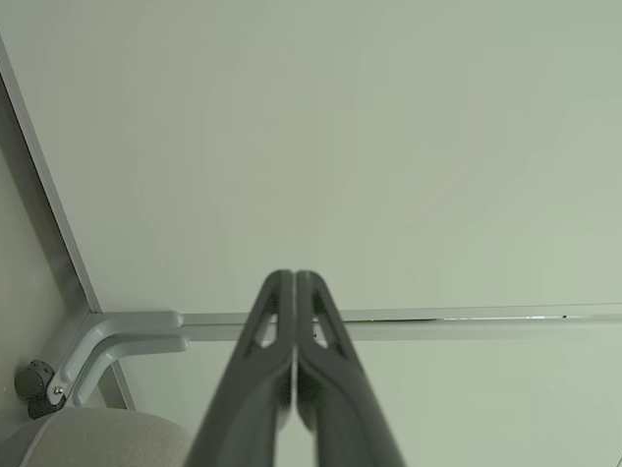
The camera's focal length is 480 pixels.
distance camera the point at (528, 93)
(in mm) 693 mm
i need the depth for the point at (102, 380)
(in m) 0.971 m
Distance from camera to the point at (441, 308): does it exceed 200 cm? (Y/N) N
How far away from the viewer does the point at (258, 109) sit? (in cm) 70.5 cm
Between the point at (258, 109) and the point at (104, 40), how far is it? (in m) 0.231 m
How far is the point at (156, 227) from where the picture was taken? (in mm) 804 mm
